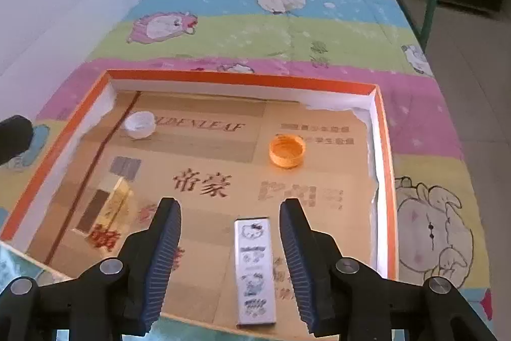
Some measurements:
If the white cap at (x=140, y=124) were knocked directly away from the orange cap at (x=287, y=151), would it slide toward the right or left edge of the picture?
left

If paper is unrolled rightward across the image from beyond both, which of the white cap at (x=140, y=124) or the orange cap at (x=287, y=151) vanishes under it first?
the white cap

